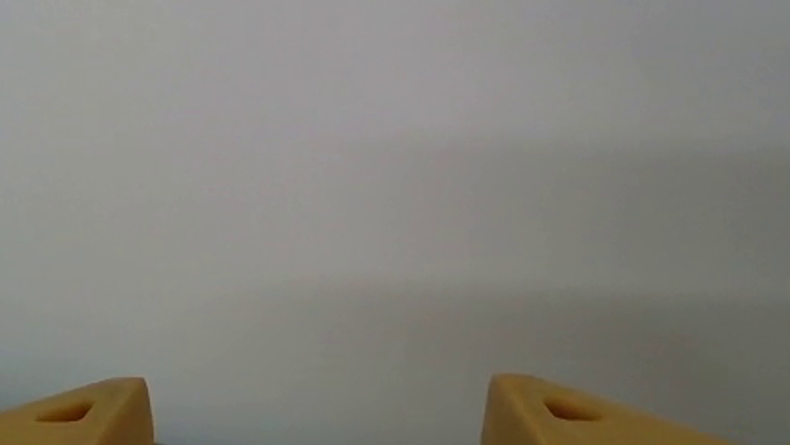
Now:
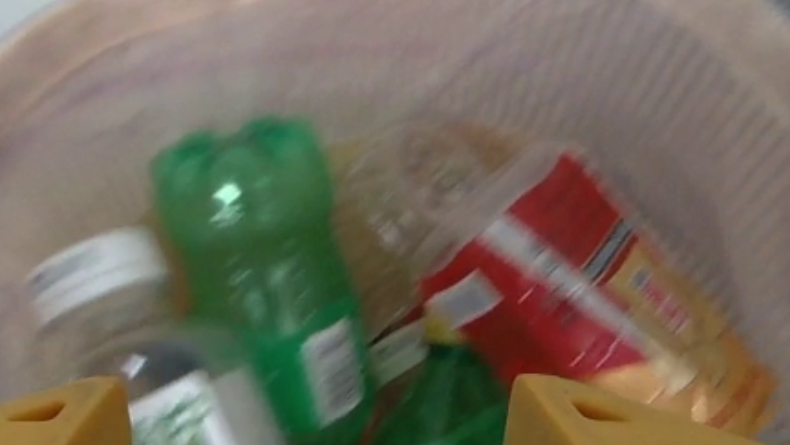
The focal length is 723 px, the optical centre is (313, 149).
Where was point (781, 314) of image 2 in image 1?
out of view
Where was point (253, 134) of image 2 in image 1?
out of view
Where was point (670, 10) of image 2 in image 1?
out of view
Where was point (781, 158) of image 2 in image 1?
out of view
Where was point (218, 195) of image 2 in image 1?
out of view
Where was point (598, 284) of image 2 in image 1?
out of view
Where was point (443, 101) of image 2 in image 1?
out of view
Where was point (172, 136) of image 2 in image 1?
out of view
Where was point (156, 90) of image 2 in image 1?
out of view
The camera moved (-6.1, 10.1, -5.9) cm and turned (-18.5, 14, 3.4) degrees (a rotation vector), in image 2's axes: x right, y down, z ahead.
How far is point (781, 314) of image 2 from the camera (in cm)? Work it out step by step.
In image 1: out of view, so can't triangulate
Depth ≈ 21.9 cm
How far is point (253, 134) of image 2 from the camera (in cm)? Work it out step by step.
In image 1: out of view, so can't triangulate
Depth ≈ 24.9 cm
